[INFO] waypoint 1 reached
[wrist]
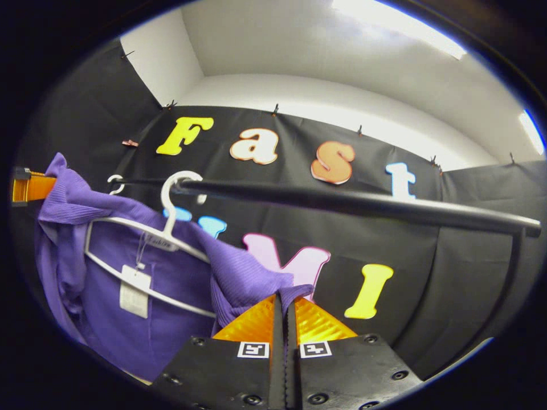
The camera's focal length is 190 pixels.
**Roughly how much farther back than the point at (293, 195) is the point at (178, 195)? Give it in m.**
0.600 m.

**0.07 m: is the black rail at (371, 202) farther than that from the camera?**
Yes.

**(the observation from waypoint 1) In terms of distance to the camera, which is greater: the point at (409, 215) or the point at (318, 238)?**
The point at (318, 238).

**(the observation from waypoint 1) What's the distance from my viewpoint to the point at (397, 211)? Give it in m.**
0.106 m.

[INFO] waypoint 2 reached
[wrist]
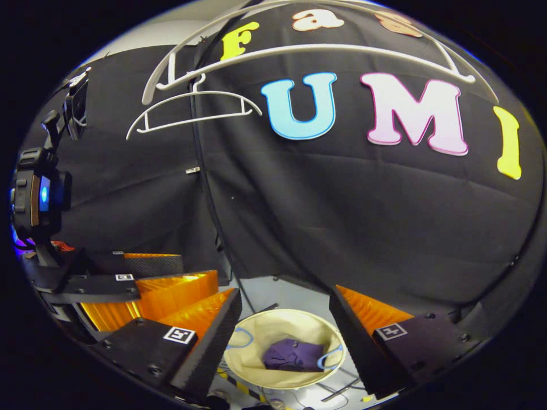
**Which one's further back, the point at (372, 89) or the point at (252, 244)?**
The point at (252, 244).

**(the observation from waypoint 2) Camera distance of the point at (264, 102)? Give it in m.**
0.654 m.

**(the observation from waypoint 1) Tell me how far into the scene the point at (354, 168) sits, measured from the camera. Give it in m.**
0.780 m.

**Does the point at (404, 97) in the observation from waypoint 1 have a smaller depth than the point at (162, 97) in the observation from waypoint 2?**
No.

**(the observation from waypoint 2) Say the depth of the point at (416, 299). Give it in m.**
0.612 m.

